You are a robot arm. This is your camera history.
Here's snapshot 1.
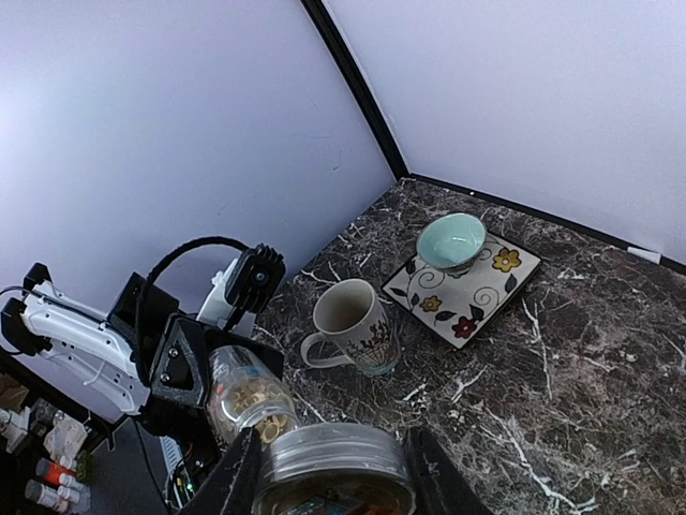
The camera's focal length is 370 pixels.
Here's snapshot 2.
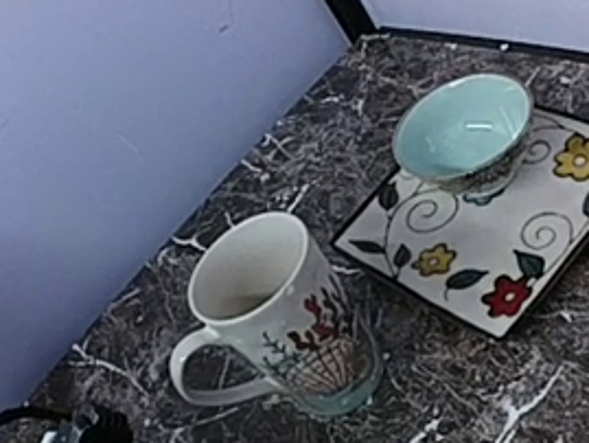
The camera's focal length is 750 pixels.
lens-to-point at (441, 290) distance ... 22.0 in
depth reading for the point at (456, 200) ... 24.5 in
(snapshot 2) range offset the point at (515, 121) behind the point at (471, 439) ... 4.2 in
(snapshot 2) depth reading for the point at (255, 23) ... 35.1 in
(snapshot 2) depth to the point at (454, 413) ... 19.5 in
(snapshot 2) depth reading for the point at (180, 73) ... 33.4 in
